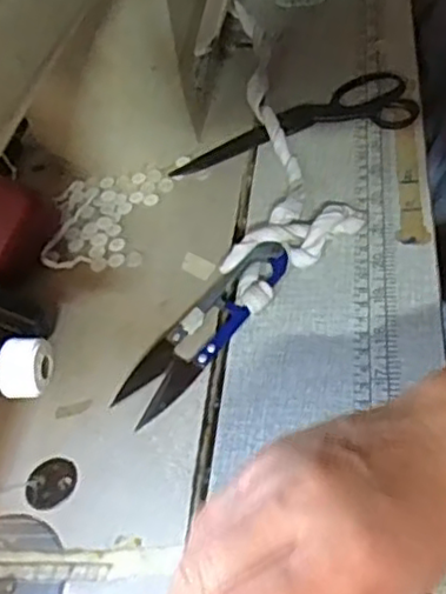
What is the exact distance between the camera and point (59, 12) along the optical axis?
316 millimetres

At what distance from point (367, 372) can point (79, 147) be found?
0.241 metres

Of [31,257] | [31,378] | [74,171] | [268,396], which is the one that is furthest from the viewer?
[74,171]

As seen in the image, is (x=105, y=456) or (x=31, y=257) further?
(x=31, y=257)

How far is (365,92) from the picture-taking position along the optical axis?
50.1cm

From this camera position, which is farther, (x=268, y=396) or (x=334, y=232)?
(x=334, y=232)

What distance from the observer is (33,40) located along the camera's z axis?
29.4 centimetres

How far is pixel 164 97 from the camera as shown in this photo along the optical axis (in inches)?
18.33

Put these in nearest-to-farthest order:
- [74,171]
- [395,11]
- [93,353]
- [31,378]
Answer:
1. [31,378]
2. [93,353]
3. [74,171]
4. [395,11]

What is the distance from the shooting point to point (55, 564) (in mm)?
344

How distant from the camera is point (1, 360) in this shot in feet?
0.828

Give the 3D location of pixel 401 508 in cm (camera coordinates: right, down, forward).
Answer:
(5.4, 6.3, 22.5)

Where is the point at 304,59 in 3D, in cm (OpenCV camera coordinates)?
(6.1, -18.1, 53.9)

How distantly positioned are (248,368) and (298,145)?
0.171 meters

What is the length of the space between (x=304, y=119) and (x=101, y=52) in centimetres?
14.4

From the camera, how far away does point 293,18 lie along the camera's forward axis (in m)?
0.578

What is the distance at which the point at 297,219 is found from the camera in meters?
0.426

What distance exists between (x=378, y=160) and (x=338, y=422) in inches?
9.59

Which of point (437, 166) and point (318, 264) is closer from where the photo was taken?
point (318, 264)

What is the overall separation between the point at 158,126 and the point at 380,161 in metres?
0.147

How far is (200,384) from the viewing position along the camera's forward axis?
38.3cm

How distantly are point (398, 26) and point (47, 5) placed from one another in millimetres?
337

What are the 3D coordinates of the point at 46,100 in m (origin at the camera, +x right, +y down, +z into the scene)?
(-0.109, -0.122, 0.455)
